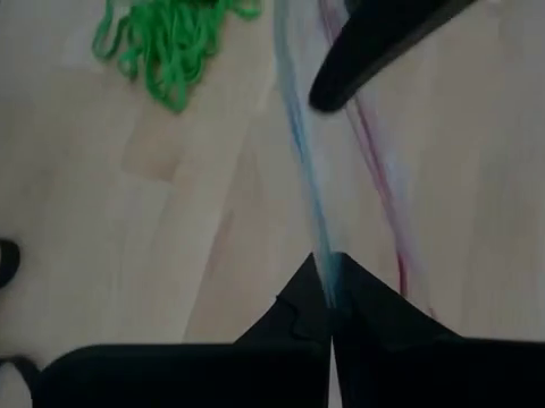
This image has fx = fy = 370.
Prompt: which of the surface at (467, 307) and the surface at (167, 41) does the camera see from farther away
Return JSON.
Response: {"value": "surface at (167, 41)"}

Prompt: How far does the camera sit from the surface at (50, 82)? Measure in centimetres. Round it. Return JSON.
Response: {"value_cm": 31}

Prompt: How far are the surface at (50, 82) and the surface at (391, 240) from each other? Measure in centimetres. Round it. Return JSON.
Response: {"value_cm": 29}

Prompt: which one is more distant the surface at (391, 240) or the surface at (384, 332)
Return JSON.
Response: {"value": "surface at (391, 240)"}

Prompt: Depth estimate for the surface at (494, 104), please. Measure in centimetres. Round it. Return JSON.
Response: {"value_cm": 27}

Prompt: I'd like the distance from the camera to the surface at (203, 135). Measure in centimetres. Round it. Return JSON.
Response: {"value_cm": 28}

